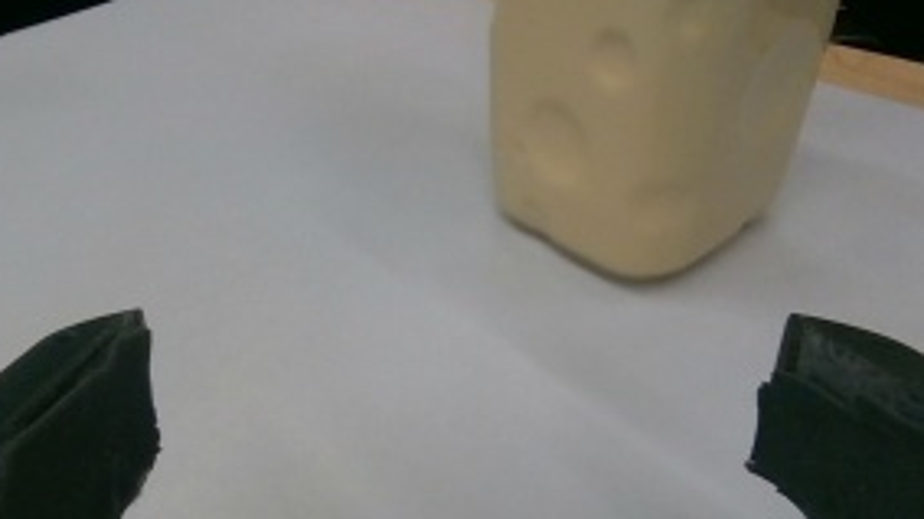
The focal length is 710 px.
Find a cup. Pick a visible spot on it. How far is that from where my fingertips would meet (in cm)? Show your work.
Where the fingertips would meet: pixel (439, 363), depth ≈ 11.2 cm
Cup: pixel (657, 79), depth ≈ 18.8 cm
Forward = object depth - fingertip depth = 18.8 - 11.2 = 7.6 cm
Right of the fingertips ≈ 6.4 cm
Down from the fingertips ≈ -7.0 cm
Straight-line distance = √(forward² + right² + down²) = √(7.6² + 6.4² + (-7.0)²) = 12.2 cm
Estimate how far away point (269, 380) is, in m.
0.225
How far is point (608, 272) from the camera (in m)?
0.247
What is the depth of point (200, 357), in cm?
23.6
